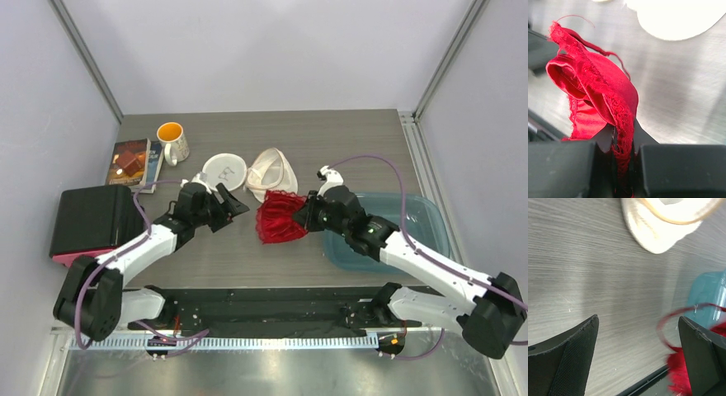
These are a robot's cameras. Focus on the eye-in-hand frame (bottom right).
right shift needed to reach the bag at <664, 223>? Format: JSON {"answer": true}
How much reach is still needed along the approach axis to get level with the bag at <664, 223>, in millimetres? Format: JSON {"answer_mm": 134}
